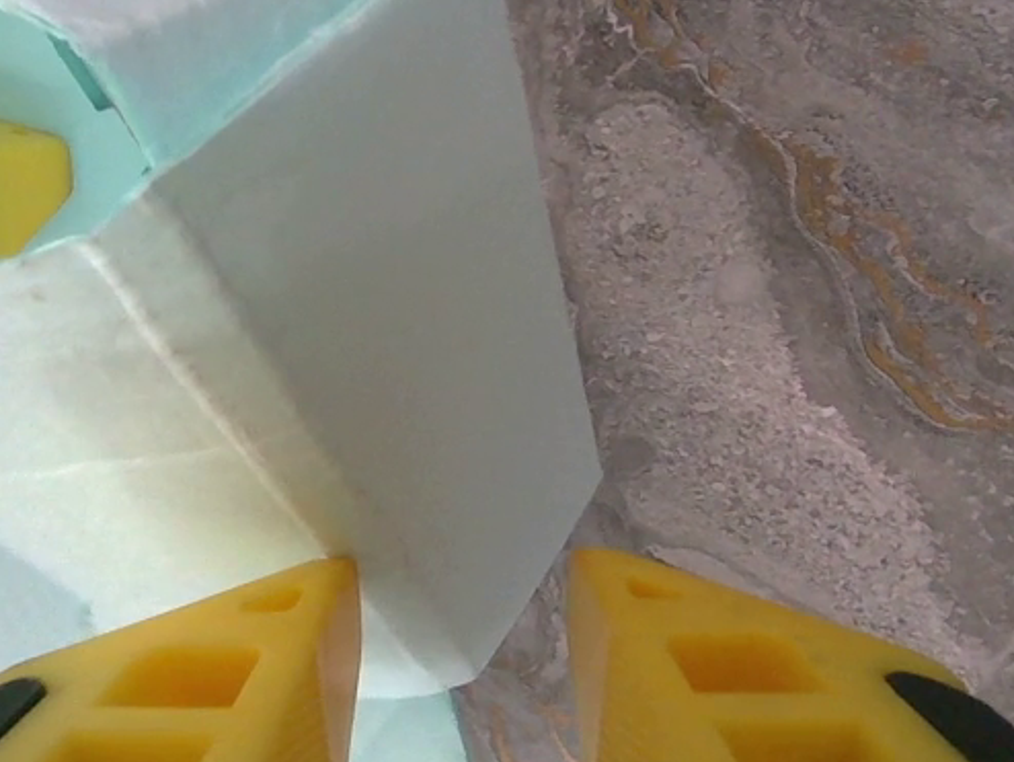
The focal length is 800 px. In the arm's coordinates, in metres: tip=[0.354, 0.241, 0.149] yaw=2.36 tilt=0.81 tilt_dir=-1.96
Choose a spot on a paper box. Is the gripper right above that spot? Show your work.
Paper box: pixel (280, 348)
Going straight down, the gripper lands at: (553, 574)
Gap right in the image ≈ -0.008 m
Gap up in the image ≈ 0.025 m
Image right, in the arm's axes = (cos(yaw), sin(yaw)) = (cos(2.36), sin(2.36)) = (-0.710, 0.704)
Image up, in the arm's axes = (-sin(yaw), cos(yaw)) = (-0.704, -0.710)
Move = gap right × image right + gap up × image up = -0.008 × (-0.710, 0.704) + 0.025 × (-0.704, -0.710) = (-0.012, -0.023) m
New position = tip + move = (0.354, 0.241) + (-0.012, -0.023) = (0.342, 0.218) m
Length of the move = √((-0.012)² + (-0.023)²) = 0.026 m
Lined up (within 0.02 m)? 0.026 ≥ 0.02, so no
